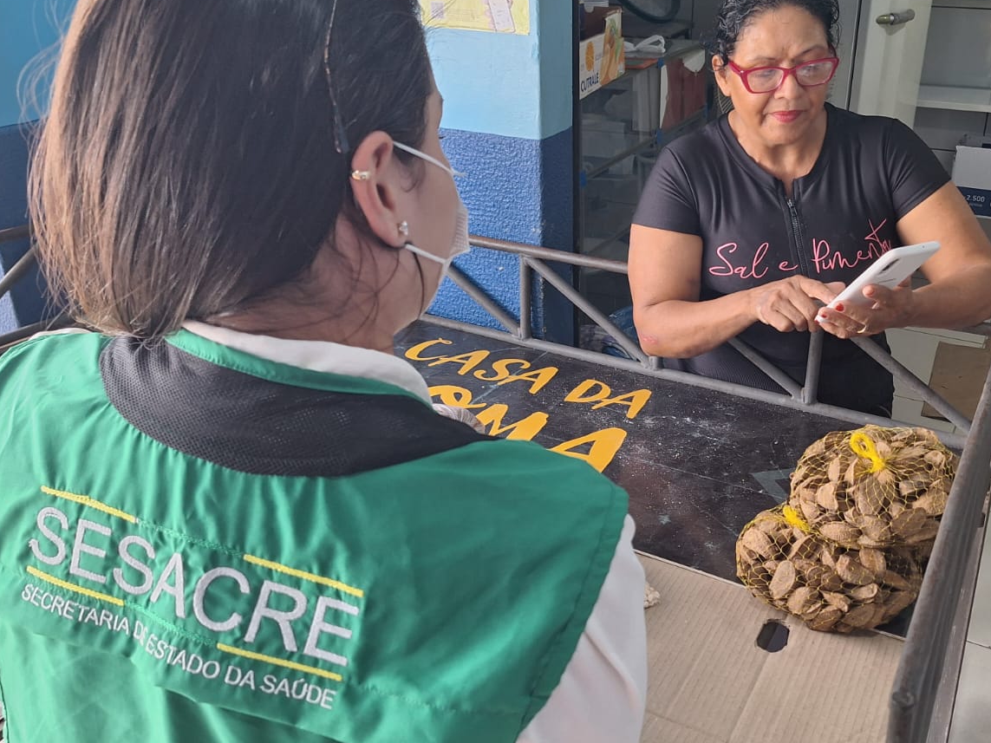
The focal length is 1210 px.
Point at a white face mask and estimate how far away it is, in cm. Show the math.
Location: (459, 229)
Endpoints: (427, 153), (437, 291)
Size in the image = sqrt((437 - 427)^2 + (291 - 153)^2) = 138 px
True size ≈ 8.8 cm
Distance from the camera = focal length * true size / size in the image = 1210 * 8.8 / 138 = 77.2 cm
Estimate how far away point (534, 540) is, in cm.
60.7
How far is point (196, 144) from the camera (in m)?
0.597
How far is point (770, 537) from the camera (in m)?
1.031
